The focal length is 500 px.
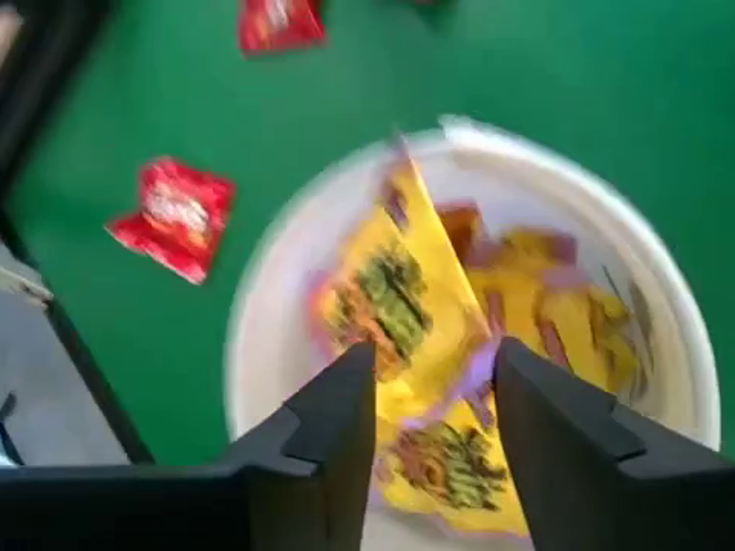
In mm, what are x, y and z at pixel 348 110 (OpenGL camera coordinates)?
(-11, 98, -296)

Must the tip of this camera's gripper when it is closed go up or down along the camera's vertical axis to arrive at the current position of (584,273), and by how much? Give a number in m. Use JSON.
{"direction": "up", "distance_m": 0.020}

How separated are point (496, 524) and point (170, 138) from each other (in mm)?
329

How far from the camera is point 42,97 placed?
423 millimetres

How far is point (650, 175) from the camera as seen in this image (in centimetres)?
22.0

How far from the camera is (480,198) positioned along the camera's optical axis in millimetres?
172

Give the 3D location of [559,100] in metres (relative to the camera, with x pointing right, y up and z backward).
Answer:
(0.095, 0.087, -0.240)

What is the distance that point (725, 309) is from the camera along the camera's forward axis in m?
0.204

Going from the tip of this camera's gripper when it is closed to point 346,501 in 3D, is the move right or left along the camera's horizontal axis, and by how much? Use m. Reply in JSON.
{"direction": "left", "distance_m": 0.019}

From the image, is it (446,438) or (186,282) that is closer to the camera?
(446,438)

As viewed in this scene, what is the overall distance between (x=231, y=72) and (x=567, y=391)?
13.00 inches

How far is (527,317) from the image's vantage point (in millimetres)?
162

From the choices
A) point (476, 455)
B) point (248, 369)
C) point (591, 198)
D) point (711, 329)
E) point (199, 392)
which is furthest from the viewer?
point (199, 392)

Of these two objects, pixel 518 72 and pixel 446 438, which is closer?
pixel 446 438

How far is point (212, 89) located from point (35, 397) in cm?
190.0

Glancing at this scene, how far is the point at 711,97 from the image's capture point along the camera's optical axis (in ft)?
0.689

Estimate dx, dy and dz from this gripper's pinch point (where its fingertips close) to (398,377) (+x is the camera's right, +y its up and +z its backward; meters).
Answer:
(-0.008, -0.009, -0.027)

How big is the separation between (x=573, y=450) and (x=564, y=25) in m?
0.240

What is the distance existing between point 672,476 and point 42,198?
49.7 centimetres

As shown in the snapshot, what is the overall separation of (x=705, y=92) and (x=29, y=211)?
19.51 inches

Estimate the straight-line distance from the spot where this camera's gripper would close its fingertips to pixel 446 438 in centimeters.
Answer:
5.2

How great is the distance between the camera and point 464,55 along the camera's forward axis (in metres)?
0.264

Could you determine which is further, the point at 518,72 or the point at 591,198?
the point at 518,72

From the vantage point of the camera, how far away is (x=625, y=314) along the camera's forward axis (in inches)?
6.41

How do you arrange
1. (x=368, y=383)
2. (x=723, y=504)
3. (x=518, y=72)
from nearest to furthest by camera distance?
1. (x=723, y=504)
2. (x=368, y=383)
3. (x=518, y=72)

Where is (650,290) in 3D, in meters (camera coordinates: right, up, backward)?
(0.075, -0.004, -0.127)

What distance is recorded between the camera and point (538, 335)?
6.32 inches
